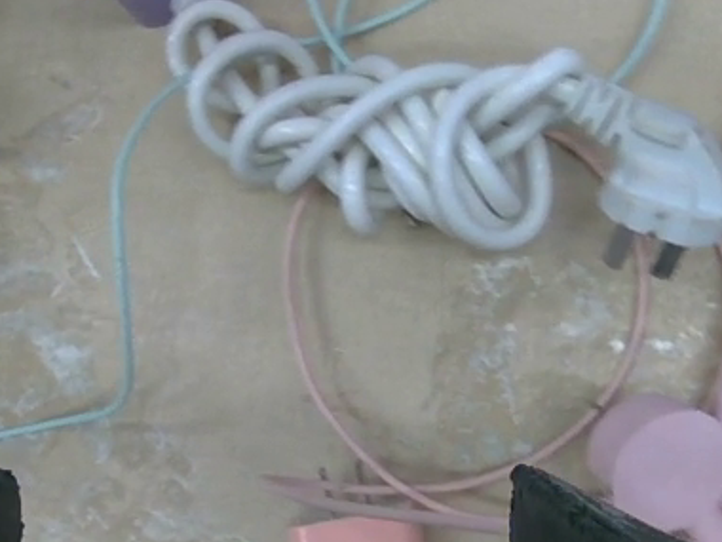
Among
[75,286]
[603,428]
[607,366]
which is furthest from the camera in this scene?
[75,286]

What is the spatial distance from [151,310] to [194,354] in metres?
0.02

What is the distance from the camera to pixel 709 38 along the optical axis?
11.23 inches

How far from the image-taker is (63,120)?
30.9 centimetres

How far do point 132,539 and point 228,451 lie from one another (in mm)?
50

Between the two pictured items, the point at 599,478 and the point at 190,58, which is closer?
the point at 599,478

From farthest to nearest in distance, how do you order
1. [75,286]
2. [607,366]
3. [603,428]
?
[75,286], [607,366], [603,428]

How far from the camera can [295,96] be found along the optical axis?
259 mm

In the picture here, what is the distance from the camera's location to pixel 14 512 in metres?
0.13

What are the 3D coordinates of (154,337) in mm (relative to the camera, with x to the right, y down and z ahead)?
(-76, 24, 297)

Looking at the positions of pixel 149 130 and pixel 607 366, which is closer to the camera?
pixel 607 366

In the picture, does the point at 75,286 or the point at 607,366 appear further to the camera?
the point at 75,286

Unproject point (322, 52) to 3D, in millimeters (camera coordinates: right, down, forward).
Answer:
(-15, -77, 300)

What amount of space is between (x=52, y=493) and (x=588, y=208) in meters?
0.22

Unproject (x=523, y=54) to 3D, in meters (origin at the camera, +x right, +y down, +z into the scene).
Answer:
(0.053, -0.072, 0.292)

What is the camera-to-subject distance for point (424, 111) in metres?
0.25

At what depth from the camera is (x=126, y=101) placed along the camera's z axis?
307mm

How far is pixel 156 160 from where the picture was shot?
0.30m

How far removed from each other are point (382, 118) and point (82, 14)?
13.7cm

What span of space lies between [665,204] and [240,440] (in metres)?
0.16

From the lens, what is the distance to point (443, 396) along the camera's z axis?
11.19 inches

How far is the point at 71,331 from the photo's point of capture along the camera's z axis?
11.86 inches

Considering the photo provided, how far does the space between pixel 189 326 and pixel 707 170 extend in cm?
17.3
